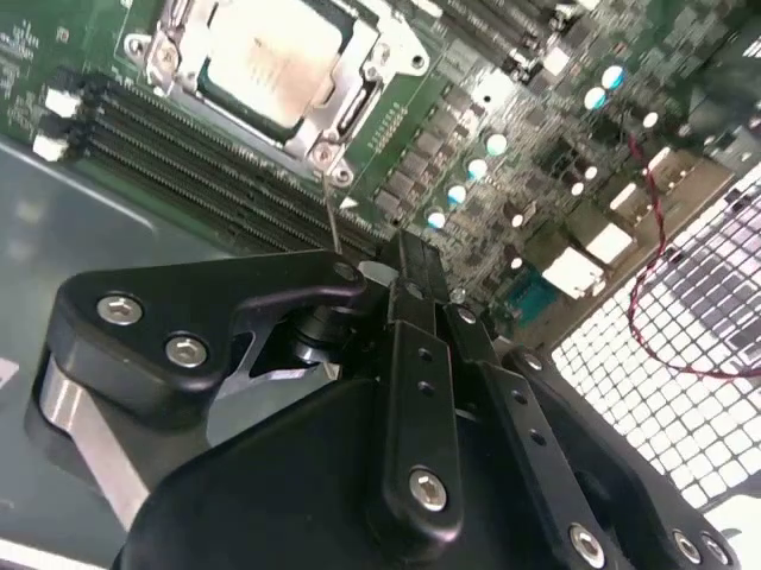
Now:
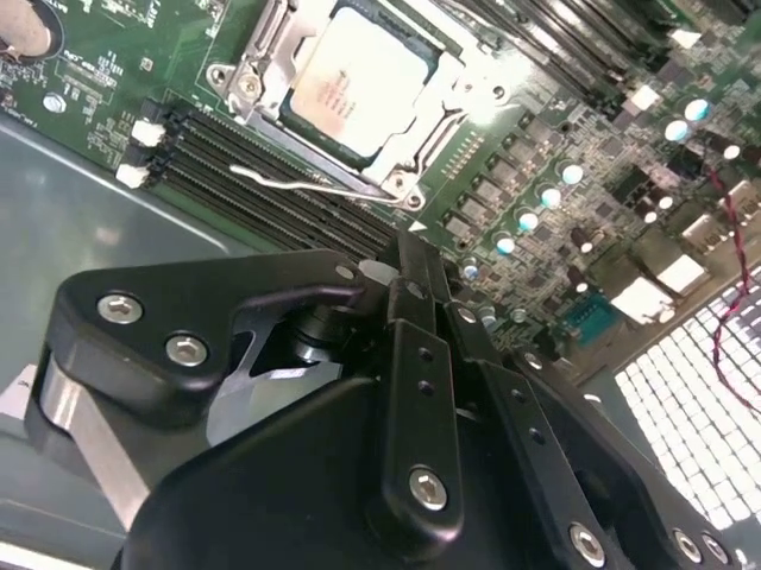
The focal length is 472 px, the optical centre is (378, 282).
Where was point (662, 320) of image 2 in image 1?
[595, 292]
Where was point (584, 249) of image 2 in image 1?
[515, 223]
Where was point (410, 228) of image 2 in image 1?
[342, 205]
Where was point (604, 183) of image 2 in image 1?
[531, 155]
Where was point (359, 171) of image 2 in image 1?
[283, 144]
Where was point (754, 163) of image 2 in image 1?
[675, 132]
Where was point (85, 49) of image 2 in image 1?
out of view
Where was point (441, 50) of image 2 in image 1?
[354, 18]
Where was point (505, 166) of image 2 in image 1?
[431, 138]
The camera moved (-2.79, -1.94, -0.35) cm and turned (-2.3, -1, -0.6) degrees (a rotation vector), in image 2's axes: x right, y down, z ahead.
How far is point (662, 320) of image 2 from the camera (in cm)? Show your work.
Match in image 1: (595, 292)
Lens distortion: small
Without the rotation = (595, 292) rotated by (2.3, 1, 0.6) degrees = (605, 275)
Disparity in x = 605 - 662 = -57 px
Pixels from centre = 605 - 378 = 227 px
Depth = (focal length × move right - pixels from centre × move ahead) / disparity = (472 × (-2.79) - 227 × (-0.35)) / (-57) = (-1316.88 - (-79.45)) / (-57) = -1237.43 / (-57) = 21.7 cm
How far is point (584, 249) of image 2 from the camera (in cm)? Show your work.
Match in image 1: (515, 223)
Lens distortion: small
Without the rotation = (515, 223) rotated by (2.3, 1, 0.6) degrees = (526, 205)
Disparity in x = 526 - 584 = -58 px
Pixels from centre = 526 - 378 = 148 px
Depth = (focal length × move right - pixels from centre × move ahead) / disparity = (472 × (-2.79) - 148 × (-0.35)) / (-58) = (-1316.88 - (-51.8)) / (-58) = -1265.08 / (-58) = 21.8 cm
